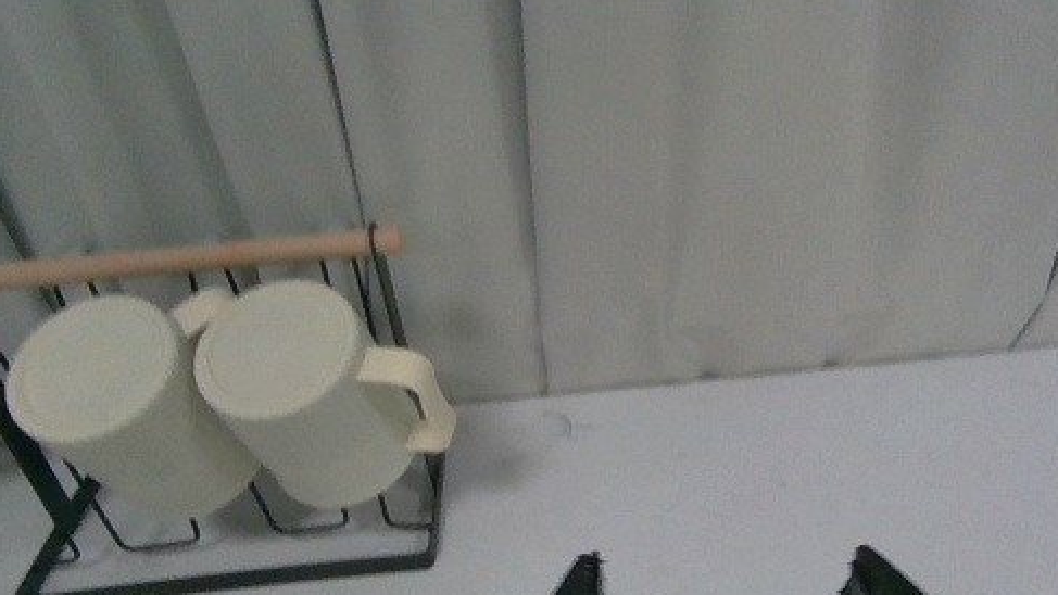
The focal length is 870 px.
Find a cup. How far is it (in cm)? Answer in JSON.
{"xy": [337, 411], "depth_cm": 38.6}
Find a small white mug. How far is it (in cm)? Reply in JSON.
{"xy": [101, 383], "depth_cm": 37.4}
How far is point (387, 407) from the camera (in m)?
0.416
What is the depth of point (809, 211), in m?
0.516
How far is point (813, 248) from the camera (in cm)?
53.5
